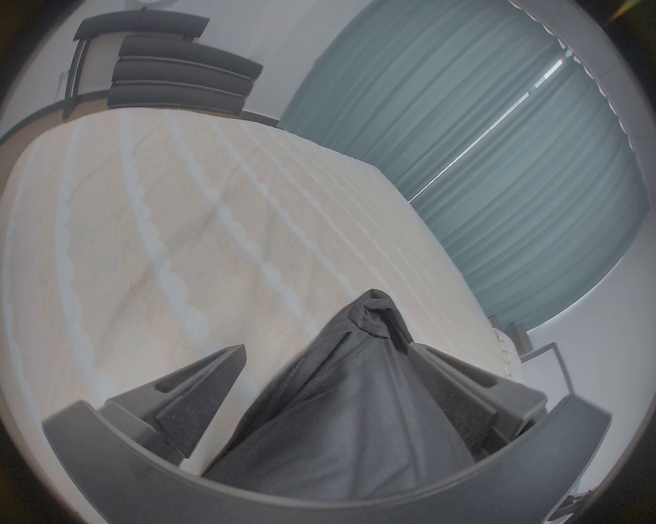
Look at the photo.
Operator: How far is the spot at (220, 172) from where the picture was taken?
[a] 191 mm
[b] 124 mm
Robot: a
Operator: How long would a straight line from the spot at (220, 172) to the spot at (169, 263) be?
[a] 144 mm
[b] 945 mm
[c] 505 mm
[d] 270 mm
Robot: a
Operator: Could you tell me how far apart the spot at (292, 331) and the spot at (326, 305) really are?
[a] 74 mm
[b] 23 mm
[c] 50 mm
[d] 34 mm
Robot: c
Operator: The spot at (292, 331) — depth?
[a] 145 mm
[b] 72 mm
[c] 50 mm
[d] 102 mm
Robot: a
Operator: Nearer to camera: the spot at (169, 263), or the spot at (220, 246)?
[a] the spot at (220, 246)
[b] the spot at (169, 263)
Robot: b
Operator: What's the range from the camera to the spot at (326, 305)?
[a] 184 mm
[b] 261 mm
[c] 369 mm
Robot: a
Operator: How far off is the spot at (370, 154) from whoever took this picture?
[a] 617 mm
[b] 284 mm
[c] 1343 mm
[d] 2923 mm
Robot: c
